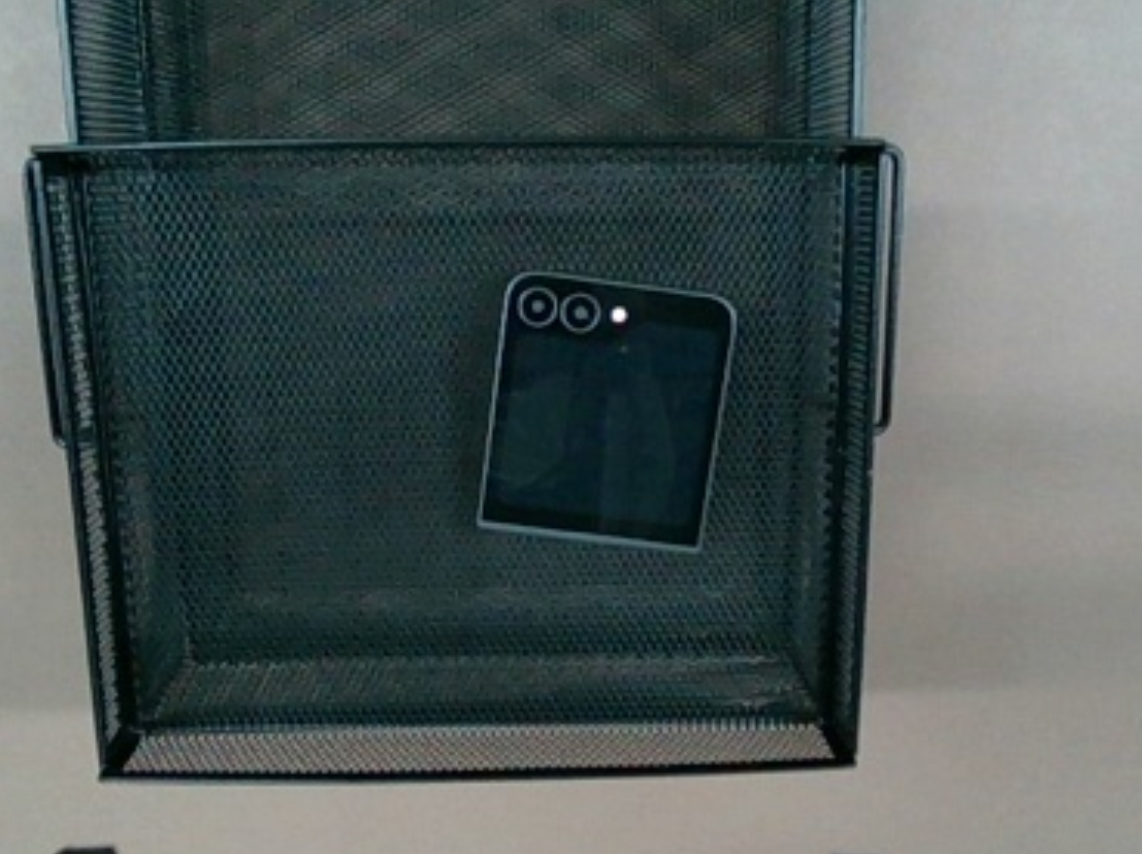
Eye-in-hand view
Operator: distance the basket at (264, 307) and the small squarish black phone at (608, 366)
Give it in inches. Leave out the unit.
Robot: 7.5
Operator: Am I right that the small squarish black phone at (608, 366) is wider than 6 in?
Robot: No
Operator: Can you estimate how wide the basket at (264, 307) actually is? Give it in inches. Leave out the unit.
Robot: 9.9
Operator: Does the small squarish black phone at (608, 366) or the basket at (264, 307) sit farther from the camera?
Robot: basket
